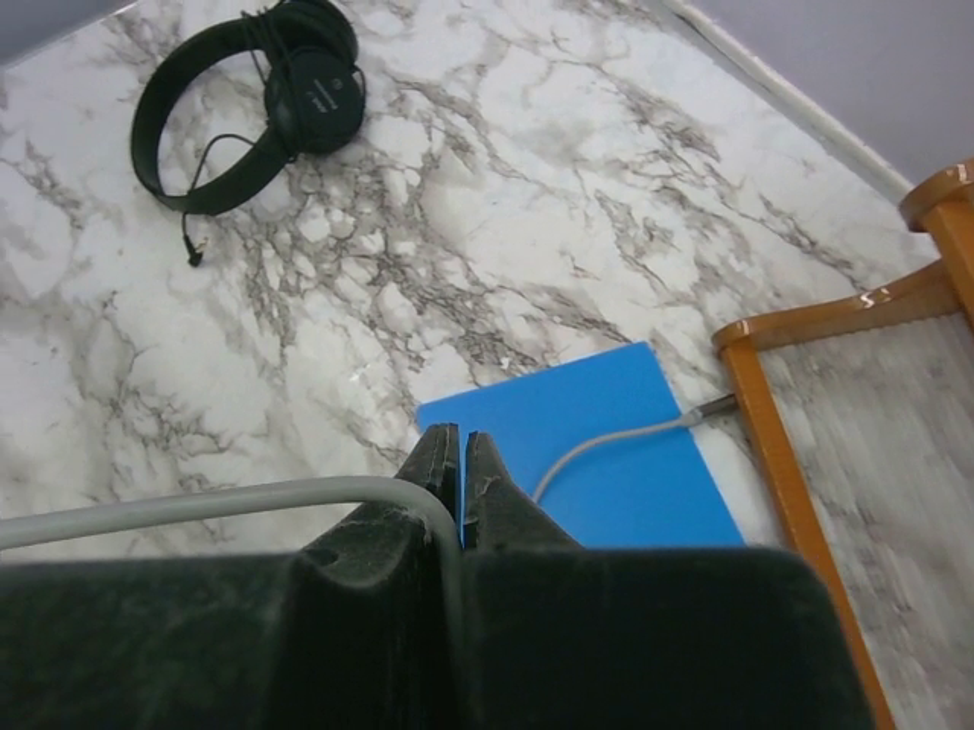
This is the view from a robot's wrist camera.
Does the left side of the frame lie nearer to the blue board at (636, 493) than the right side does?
no
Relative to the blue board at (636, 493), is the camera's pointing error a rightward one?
no
